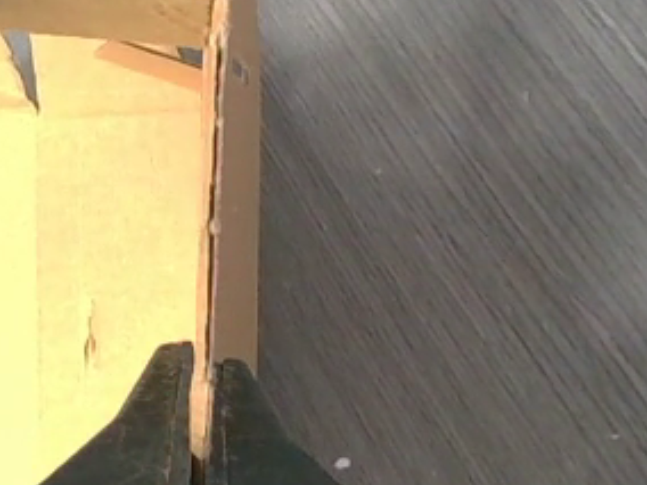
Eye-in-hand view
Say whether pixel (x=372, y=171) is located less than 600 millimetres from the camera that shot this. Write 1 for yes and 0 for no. 1
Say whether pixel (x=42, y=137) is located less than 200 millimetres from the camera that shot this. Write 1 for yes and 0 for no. 0
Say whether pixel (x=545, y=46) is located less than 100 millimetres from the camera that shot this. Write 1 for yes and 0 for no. 0
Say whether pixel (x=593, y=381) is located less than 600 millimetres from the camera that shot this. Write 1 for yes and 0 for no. 1
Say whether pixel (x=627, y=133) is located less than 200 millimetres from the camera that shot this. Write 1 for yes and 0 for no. 0
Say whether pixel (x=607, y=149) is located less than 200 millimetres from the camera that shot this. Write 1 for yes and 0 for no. 0
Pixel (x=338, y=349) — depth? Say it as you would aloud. Two hundred ninety-six millimetres
